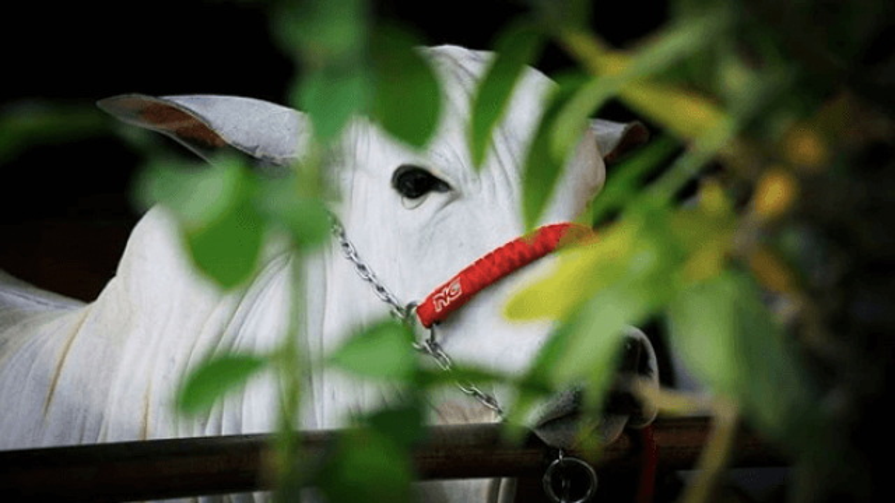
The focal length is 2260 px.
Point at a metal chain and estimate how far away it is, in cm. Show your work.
Pixel: (407, 316)
Opposite edges: (330, 215), (499, 415)
Size in the image = sqrt((499 - 330)**2 + (415 - 215)**2) = 262 px
Actual size ~ 27.0 cm
Depth = focal length * actual size / size in the image = 2260 * 27.0 / 262 = 232.9 cm
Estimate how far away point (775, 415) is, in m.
1.218
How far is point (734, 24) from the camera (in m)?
1.246
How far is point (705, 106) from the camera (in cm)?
129.2
